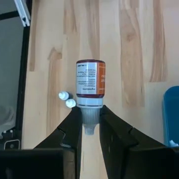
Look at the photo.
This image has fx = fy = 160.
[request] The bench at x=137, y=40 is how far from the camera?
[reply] approximately 344 millimeters
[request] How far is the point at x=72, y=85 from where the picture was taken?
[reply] approximately 362 millimeters
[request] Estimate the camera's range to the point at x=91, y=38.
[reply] approximately 371 millimeters
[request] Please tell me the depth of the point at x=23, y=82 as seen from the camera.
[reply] approximately 396 millimeters
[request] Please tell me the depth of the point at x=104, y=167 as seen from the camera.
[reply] approximately 316 millimeters
